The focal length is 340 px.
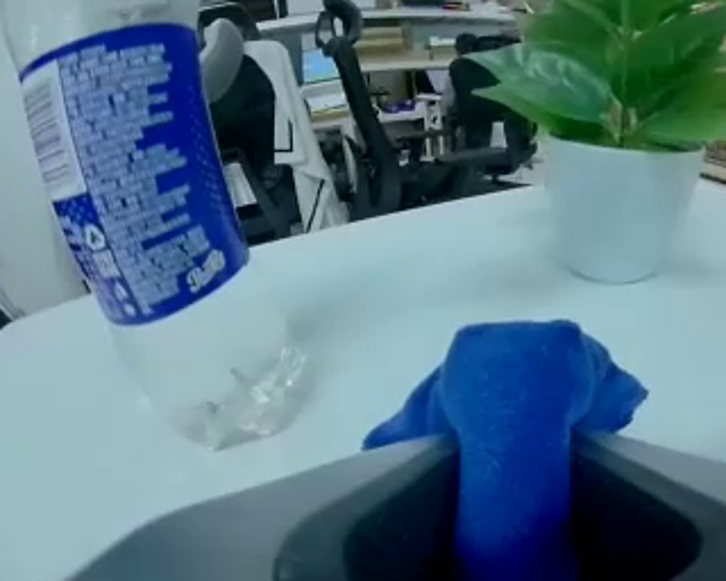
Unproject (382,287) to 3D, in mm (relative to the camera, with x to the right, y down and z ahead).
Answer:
(11, -2, 217)

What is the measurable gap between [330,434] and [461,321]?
83 mm

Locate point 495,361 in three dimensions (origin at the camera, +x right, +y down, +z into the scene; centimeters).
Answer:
(3.6, 2.1, 9.0)

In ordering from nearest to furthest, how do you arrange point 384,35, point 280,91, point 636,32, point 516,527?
point 516,527
point 636,32
point 280,91
point 384,35

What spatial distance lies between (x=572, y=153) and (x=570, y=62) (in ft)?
0.162

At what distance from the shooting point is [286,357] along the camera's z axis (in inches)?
6.08

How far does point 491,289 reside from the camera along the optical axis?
189 millimetres

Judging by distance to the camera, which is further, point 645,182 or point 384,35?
point 384,35

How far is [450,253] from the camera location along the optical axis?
235 mm

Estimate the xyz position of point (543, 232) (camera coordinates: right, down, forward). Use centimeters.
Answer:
(13.5, -4.4, 23.3)

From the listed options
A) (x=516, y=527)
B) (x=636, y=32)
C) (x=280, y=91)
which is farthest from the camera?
(x=280, y=91)

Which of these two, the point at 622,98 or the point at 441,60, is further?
the point at 441,60

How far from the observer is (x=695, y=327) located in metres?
0.117

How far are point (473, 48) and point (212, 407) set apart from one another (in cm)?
202.9

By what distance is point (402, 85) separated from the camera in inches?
131.20

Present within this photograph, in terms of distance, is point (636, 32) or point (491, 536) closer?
point (491, 536)

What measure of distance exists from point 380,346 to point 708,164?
12.207ft

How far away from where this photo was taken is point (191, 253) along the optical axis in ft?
0.346

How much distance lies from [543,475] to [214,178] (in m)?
0.129

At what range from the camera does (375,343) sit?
0.175 meters

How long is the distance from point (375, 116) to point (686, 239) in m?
1.049

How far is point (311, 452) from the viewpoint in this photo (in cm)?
13.3

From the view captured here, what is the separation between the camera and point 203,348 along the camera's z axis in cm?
11.5
